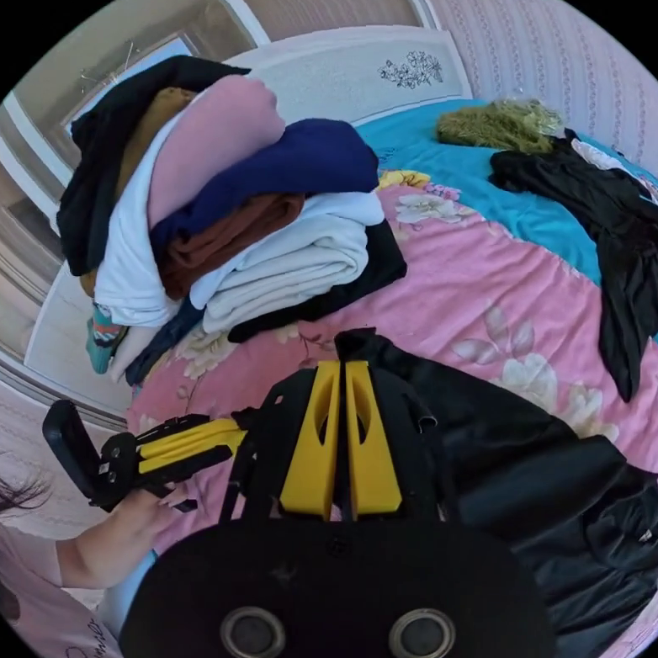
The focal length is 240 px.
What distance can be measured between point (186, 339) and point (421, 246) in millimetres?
489

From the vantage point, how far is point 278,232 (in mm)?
307

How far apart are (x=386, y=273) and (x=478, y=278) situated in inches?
5.03

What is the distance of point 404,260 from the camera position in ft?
1.004

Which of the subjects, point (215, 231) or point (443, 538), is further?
point (215, 231)

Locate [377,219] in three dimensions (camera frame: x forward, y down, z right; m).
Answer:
(0.324, -0.161, 0.068)

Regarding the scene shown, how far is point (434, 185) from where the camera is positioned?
42.6 centimetres

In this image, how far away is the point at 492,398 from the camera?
0.644 ft

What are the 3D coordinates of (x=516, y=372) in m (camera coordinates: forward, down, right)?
(0.205, 0.041, 0.204)

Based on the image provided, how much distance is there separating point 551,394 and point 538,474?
92 millimetres

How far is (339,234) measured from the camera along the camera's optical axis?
0.961 ft

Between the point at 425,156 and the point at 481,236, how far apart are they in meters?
0.399

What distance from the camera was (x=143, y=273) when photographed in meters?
0.223

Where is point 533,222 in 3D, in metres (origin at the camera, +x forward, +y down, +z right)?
(0.304, -0.205, 0.356)

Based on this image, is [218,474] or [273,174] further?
[218,474]

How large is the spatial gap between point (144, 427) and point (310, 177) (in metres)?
0.539

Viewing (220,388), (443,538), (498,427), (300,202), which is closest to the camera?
(443,538)

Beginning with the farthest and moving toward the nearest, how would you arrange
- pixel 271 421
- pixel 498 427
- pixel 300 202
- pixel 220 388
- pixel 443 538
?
1. pixel 220 388
2. pixel 300 202
3. pixel 498 427
4. pixel 271 421
5. pixel 443 538

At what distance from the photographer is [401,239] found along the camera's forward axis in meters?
0.361

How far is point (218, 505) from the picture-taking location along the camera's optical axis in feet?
0.794

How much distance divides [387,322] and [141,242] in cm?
30.7

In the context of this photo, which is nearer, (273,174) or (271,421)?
(271,421)

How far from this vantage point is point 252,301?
34.8cm
